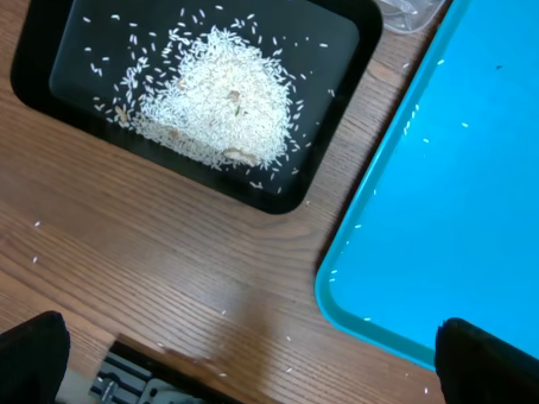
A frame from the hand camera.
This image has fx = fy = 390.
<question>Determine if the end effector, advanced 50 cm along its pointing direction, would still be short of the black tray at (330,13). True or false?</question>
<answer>False</answer>
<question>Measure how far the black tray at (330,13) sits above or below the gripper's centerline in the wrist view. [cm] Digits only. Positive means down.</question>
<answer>-6.9</answer>
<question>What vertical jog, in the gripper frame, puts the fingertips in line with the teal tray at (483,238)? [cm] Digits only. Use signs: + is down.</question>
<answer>+11.7</answer>
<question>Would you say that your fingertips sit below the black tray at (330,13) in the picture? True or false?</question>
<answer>True</answer>
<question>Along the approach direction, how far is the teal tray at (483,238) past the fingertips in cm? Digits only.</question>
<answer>23.0</answer>
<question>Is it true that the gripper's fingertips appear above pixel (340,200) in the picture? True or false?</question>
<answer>False</answer>
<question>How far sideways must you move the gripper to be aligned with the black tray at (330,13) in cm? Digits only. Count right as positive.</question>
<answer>+6.4</answer>
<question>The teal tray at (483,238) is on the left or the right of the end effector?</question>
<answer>right</answer>
